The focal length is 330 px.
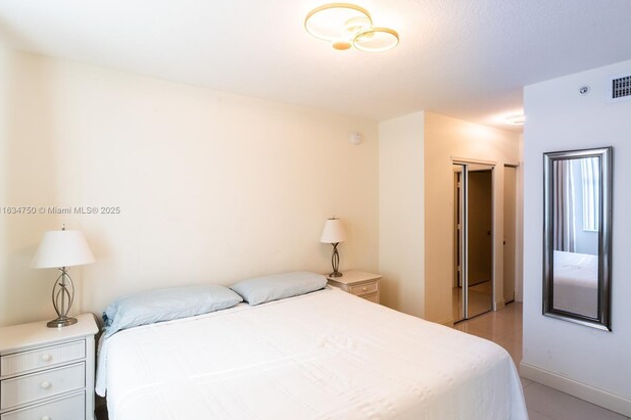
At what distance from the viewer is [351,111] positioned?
3756 millimetres

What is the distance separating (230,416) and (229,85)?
2.51m

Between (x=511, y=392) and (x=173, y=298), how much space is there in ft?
7.45

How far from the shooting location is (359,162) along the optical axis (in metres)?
4.06

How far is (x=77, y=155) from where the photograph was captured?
2.41 metres

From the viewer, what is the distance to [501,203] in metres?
4.62

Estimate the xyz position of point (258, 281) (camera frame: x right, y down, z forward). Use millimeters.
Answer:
(-510, 642, 2937)

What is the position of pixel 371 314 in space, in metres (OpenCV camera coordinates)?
(0.42, 0.79, 2.49)

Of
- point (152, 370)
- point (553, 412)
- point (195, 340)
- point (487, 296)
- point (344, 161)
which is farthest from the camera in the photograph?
point (487, 296)

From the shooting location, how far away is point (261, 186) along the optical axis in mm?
3270

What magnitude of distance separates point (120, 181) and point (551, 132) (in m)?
3.54

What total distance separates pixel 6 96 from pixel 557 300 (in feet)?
14.4

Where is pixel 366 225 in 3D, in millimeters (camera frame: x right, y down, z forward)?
(638, 193, 4125)

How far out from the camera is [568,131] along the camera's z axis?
2.65 m

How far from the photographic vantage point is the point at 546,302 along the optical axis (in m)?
2.79

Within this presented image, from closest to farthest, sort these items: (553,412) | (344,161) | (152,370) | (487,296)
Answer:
1. (152,370)
2. (553,412)
3. (344,161)
4. (487,296)

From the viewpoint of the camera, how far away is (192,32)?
1.98 meters

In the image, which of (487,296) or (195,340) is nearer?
(195,340)

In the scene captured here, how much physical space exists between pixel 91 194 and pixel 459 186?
3987 mm

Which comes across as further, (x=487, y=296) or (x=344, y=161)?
(x=487, y=296)

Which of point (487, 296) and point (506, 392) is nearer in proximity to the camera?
point (506, 392)

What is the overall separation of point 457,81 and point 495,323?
307 cm

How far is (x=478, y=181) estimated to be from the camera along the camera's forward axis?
4829 mm
